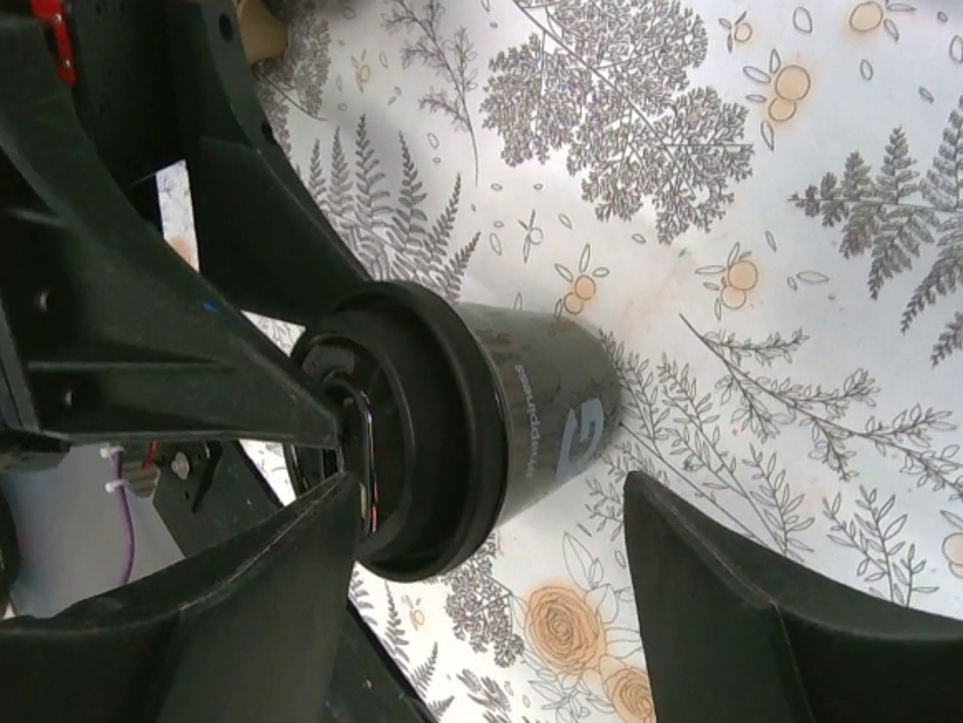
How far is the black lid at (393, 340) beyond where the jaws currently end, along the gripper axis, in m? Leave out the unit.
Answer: 0.042
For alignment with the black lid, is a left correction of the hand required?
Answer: yes
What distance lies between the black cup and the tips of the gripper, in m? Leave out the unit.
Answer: 0.034
